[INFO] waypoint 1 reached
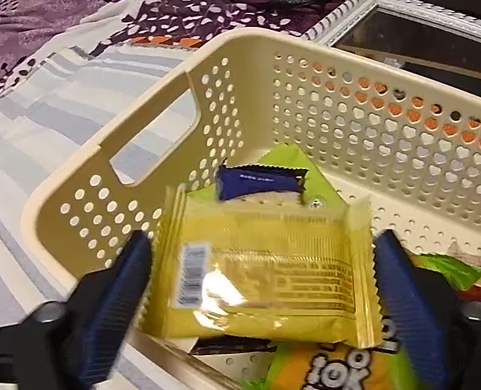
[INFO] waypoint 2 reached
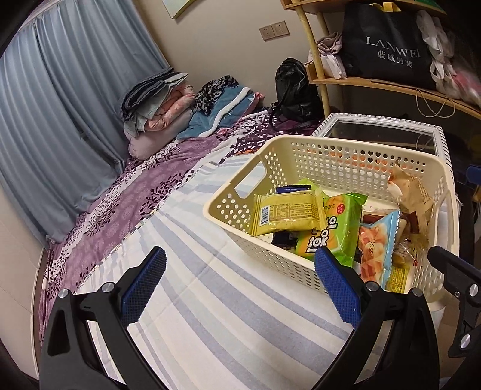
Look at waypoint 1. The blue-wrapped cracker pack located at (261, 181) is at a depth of 21.3 centimeters.
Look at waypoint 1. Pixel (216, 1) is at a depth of 69.8 centimeters.
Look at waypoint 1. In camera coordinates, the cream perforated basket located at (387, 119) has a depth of 21.9 centimeters.
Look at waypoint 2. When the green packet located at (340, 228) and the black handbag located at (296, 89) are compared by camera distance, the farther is the black handbag.
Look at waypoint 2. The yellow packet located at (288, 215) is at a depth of 16.8 centimeters.
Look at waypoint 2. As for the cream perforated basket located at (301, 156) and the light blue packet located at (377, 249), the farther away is the cream perforated basket.
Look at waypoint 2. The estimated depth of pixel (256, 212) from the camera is 19.5 centimeters.
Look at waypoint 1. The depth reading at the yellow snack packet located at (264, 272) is 12.7 centimeters.
